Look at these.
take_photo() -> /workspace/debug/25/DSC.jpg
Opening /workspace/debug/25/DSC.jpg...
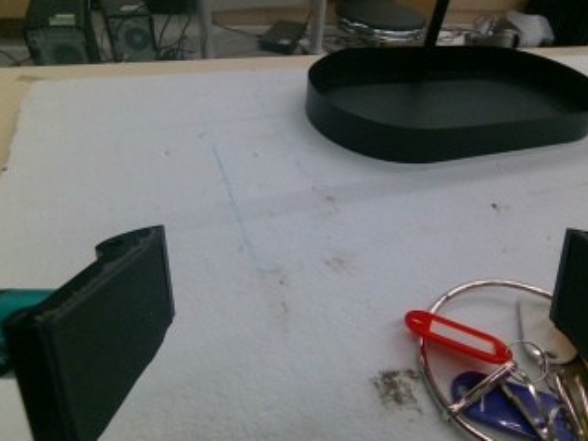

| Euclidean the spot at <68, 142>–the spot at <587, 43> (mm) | 1588 |
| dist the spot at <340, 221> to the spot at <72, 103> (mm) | 241 |
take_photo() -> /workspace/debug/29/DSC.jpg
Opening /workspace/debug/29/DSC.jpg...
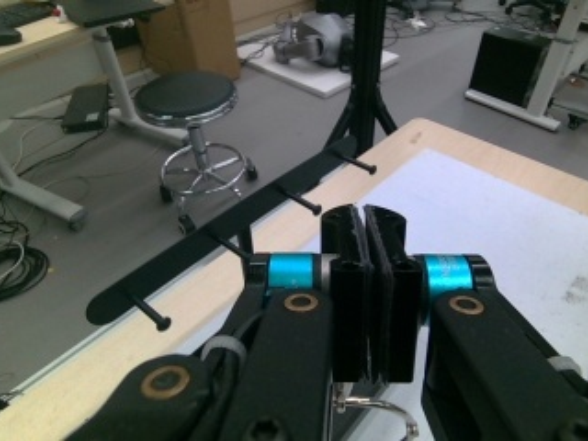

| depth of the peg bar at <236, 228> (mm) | 291 |
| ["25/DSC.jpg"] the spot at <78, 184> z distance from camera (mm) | 256 |
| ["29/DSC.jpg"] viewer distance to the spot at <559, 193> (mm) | 603 |
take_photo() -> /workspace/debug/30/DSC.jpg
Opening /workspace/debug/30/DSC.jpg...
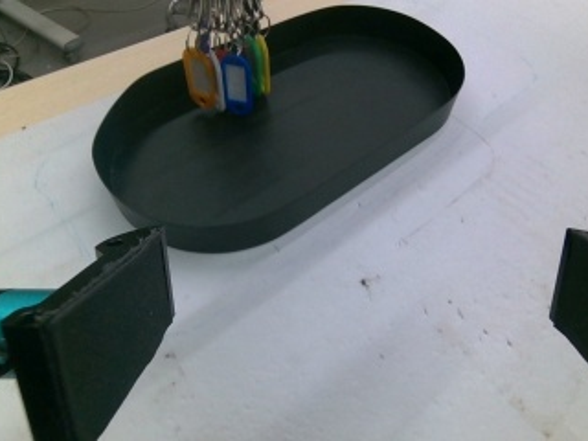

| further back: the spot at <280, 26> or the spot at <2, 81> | spot at <2, 81> |
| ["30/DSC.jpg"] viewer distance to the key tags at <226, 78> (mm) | 284 |
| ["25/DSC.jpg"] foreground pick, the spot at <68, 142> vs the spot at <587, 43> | spot at <68, 142> |
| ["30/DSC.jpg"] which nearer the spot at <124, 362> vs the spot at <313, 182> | spot at <124, 362> |
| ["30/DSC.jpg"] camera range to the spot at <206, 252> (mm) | 242 |
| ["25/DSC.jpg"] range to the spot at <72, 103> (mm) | 328 |
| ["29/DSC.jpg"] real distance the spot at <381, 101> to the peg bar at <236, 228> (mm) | 1410 |
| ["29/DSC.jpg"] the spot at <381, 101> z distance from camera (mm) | 1559 |
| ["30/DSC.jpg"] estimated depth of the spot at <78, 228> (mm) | 251 |
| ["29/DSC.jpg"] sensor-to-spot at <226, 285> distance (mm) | 499 |
